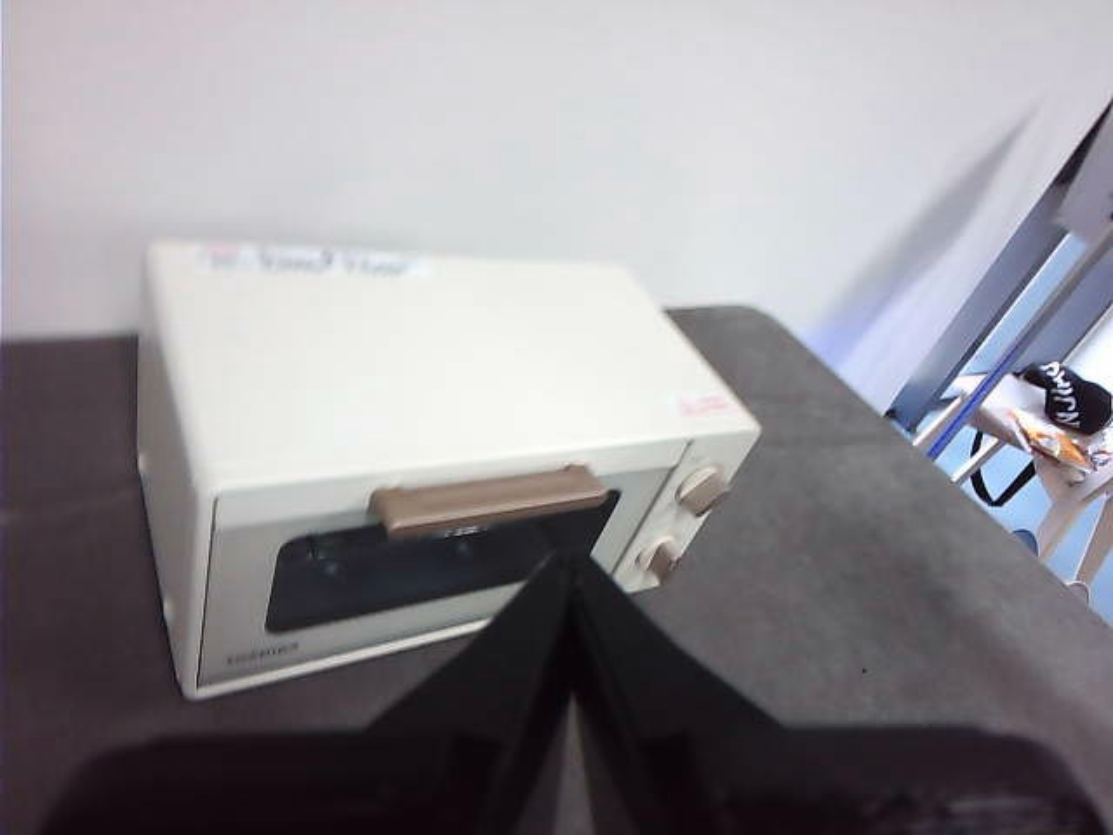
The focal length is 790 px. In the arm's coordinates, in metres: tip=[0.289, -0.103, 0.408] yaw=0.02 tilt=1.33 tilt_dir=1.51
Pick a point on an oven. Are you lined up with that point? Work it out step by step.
Oven: pixel (437, 454)
Going straight down, the gripper lands: below the image
Offset right in the image ≈ -0.018 m
Offset up in the image ≈ 0.247 m
Image right, in the arm's axes = (cos(yaw), sin(yaw)) = (cos(0.02), sin(0.02)) = (1.000, 0.020)
Image up, in the arm's axes = (-sin(yaw), cos(yaw)) = (-0.020, 1.000)
Move = offset right × image right + offset up × image up = -0.018 × (1.000, 0.020) + 0.247 × (-0.020, 1.000) = (-0.023, 0.247) m
New position = tip + move = (0.289, -0.103) + (-0.023, 0.247) = (0.266, 0.144) m
Length of the move = √((-0.023)² + 0.247²) = 0.248 m
Lined up (within 0.02 m)? 0.248 ≥ 0.02, so no
